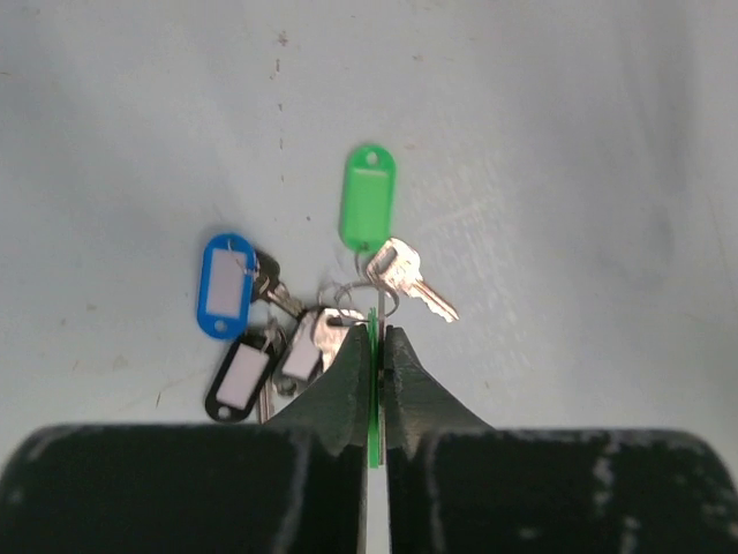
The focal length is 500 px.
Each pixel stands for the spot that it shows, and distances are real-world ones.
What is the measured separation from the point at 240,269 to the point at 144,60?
92 mm

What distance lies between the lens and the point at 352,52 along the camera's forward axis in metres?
0.213

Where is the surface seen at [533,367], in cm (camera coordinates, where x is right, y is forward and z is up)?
(9.0, 26.7, -4.9)

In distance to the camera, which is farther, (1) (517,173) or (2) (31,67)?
(1) (517,173)

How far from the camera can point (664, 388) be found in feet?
0.946

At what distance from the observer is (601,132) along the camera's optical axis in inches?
9.59

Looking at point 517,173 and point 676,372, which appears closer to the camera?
point 517,173

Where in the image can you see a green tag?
(373, 404)

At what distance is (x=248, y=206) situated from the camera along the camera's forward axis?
0.721 feet

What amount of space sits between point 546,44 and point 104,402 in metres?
0.261

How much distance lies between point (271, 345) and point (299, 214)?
0.203 ft

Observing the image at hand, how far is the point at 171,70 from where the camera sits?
202 mm

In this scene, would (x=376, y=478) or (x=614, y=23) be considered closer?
(x=376, y=478)

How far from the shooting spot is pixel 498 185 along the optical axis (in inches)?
9.44

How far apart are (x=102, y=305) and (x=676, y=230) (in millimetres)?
291

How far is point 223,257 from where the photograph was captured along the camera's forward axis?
0.714ft

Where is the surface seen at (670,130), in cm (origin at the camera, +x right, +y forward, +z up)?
(15.7, 25.1, 7.6)

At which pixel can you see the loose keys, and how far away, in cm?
(394,268), 23.7 cm

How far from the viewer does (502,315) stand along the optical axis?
256mm
